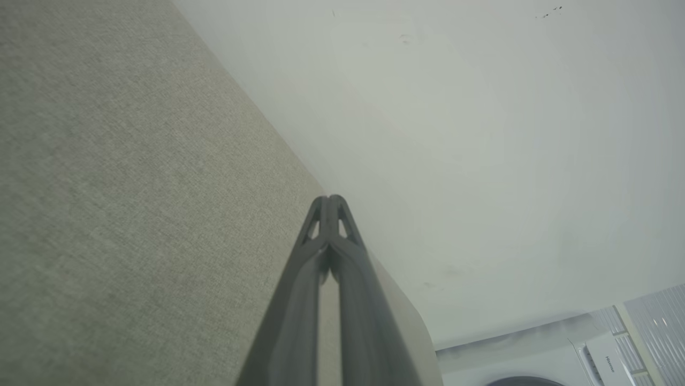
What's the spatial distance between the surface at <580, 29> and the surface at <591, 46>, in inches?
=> 1.7
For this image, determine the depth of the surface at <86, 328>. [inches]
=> 4.8
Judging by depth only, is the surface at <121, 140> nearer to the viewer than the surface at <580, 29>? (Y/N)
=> Y.
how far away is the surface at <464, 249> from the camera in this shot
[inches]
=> 31.5
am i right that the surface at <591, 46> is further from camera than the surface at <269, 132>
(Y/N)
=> Y.
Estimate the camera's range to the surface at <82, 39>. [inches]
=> 7.3
